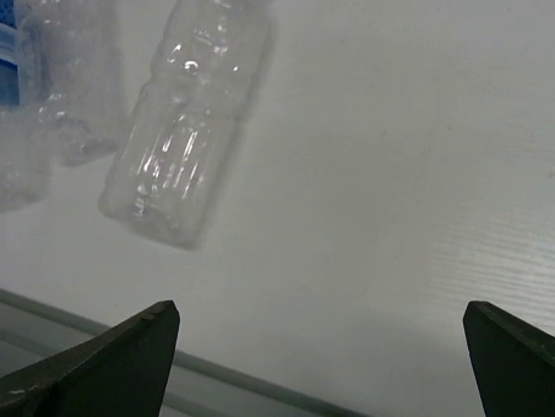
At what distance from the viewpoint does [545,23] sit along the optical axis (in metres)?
0.276

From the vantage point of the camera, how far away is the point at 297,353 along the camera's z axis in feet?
0.956

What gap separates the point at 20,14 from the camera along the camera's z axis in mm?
422

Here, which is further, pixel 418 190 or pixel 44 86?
pixel 44 86

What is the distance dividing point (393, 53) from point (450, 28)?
0.038 meters

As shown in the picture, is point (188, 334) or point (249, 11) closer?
point (188, 334)

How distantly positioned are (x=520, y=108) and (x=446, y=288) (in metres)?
0.114

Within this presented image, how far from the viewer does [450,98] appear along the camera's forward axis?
0.949 feet

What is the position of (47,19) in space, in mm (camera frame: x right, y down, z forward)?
(-196, -161, 440)

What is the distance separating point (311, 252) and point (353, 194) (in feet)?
0.146

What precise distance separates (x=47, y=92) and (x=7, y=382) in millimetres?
394

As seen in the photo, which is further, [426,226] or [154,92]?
[154,92]

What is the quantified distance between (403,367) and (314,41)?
0.224m

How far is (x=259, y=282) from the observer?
0.313 meters

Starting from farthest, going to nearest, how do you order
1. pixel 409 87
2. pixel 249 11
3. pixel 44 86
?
pixel 44 86 → pixel 249 11 → pixel 409 87

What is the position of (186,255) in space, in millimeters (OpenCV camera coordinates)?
(-62, 33, 340)

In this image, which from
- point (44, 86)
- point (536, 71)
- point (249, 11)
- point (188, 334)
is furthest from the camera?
point (44, 86)

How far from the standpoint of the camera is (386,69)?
0.311m

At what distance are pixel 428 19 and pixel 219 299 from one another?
22.7 cm

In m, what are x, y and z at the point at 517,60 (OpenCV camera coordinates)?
(0.143, -0.088, 0.278)

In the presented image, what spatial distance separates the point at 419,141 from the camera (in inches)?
11.44

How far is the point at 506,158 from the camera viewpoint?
267mm

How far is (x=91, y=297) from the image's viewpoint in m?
0.366
